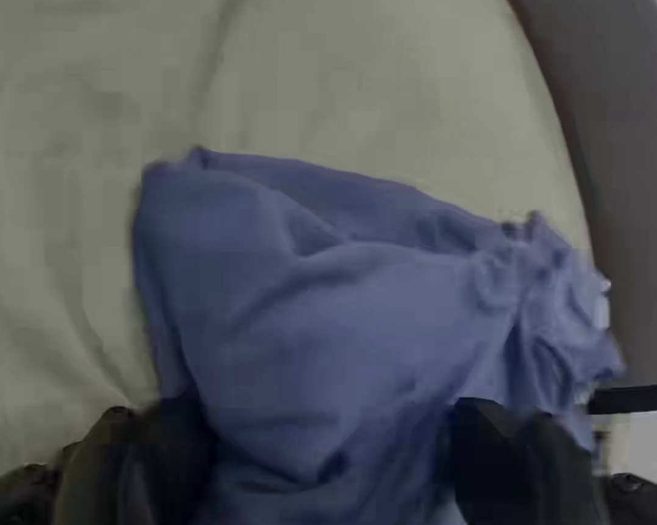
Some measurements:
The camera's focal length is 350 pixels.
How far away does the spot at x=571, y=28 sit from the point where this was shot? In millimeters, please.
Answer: Around 738 mm
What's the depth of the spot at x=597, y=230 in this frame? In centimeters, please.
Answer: Around 72.8 cm
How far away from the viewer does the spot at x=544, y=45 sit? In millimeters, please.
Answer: Around 815 mm
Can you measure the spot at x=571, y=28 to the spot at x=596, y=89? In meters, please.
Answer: Around 0.242 m
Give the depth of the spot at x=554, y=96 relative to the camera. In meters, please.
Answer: Around 0.808 m
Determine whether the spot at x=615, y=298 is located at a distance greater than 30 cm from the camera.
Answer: Yes
